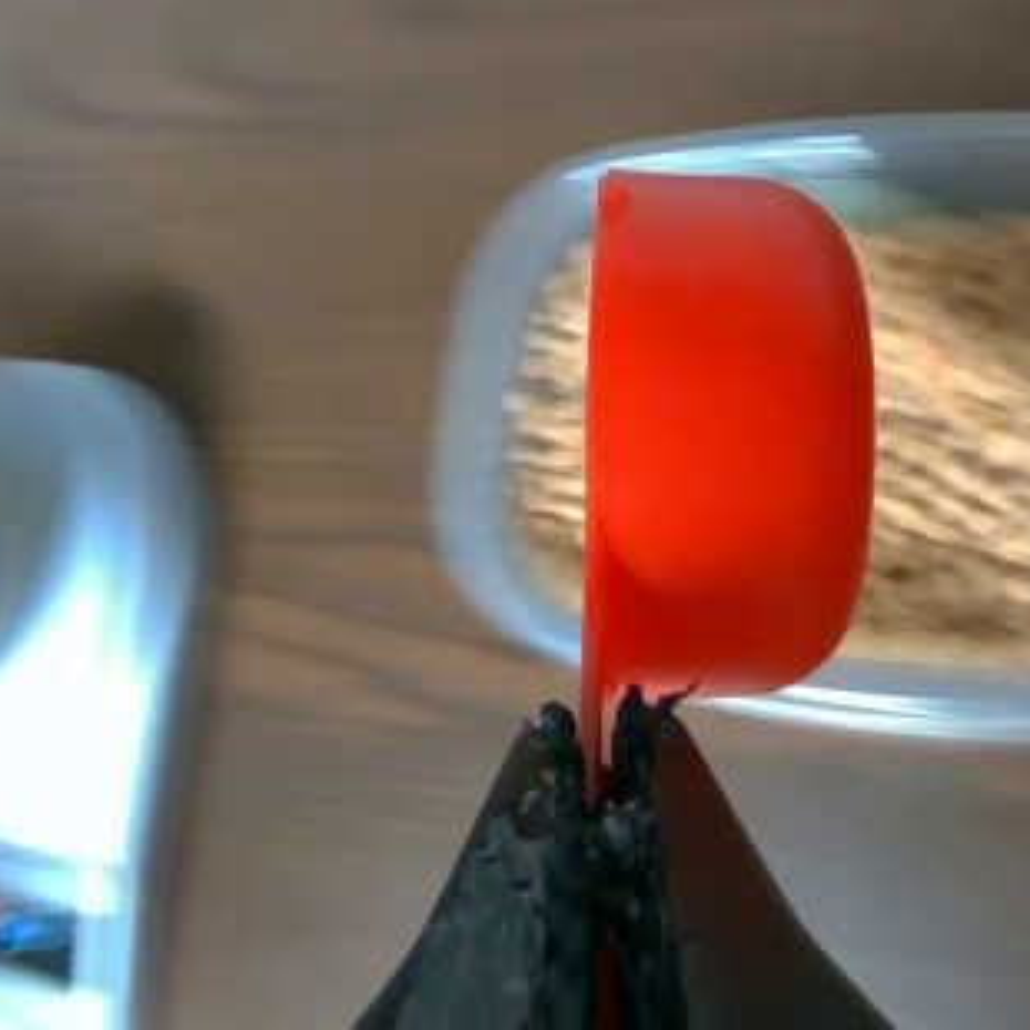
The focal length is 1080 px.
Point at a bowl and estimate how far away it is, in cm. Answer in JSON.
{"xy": [1021, 164], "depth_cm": 21.3}
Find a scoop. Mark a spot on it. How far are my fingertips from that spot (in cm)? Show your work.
Where the fingertips would meet: at (569, 822), depth ≈ 9.5 cm
Scoop: at (732, 377), depth ≈ 10.6 cm
Ahead = object depth - fingertip depth = 10.6 - 9.5 = 1.1 cm
Right of the fingertips ≈ 1.6 cm
Down from the fingertips ≈ -4.0 cm
Total distance = sqrt(ahead^2 + right^2 + down^2) = sqrt(1.1^2 + 1.6^2 + (-4.0)^2) = 4.4 cm
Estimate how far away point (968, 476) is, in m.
0.221
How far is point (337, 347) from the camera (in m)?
0.363
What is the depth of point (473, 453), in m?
0.247
